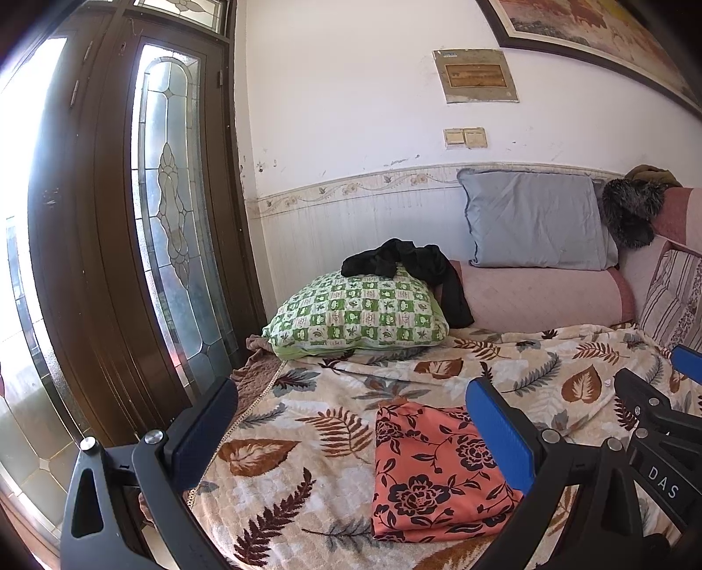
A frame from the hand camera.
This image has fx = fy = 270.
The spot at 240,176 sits 112.3 cm from the camera.
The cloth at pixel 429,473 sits 31.7 cm from the camera.
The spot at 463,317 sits 76.7 cm from the camera.
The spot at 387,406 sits 47.8 cm from the camera.
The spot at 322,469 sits 38.7 cm from the camera.
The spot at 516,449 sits 6.4 cm from the camera.
